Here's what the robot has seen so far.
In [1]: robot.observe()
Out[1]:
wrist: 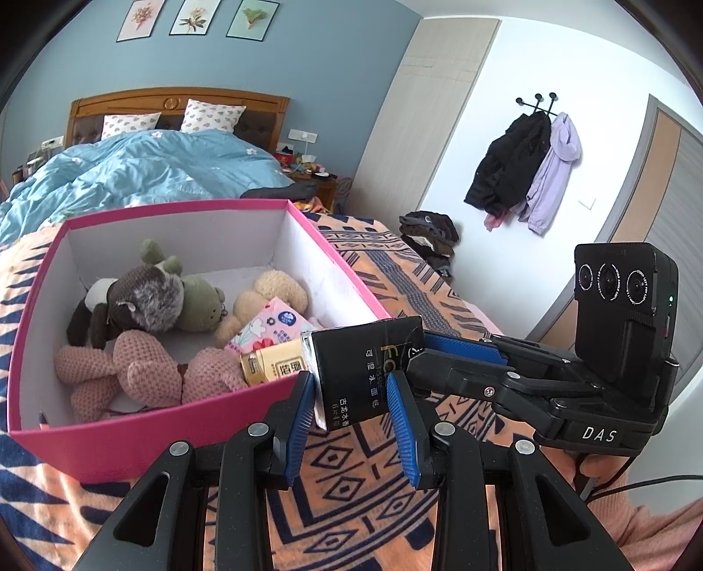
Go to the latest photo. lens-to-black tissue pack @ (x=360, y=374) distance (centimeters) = 11.5
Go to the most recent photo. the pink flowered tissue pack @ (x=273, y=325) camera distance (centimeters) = 23.0
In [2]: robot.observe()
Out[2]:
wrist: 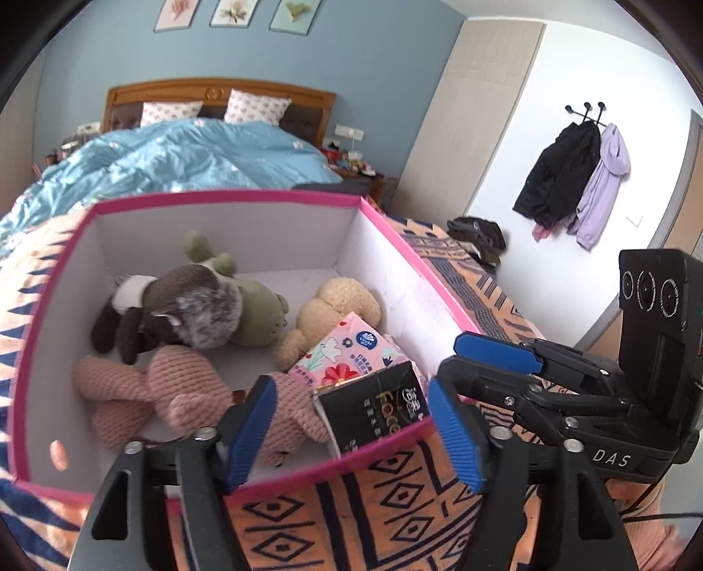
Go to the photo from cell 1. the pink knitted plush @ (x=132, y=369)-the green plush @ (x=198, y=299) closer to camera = pink knitted plush
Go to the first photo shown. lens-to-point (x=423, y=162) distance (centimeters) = 165.1
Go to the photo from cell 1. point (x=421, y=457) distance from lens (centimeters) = 6.7
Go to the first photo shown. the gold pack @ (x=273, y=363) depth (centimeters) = 19.5
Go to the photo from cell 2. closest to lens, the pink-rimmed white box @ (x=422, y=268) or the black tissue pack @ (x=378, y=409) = black tissue pack
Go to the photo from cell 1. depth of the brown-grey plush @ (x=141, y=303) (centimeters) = 15.0
